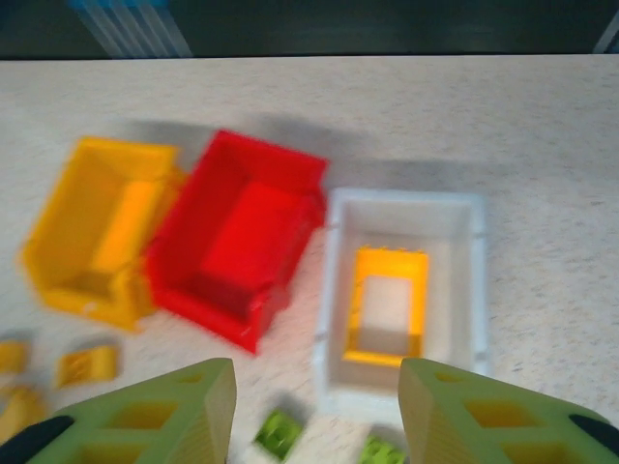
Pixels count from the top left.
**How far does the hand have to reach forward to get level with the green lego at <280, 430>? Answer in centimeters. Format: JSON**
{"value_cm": 14.1}

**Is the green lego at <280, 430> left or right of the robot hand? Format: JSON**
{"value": "left"}

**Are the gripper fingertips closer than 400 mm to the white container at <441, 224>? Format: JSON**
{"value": true}

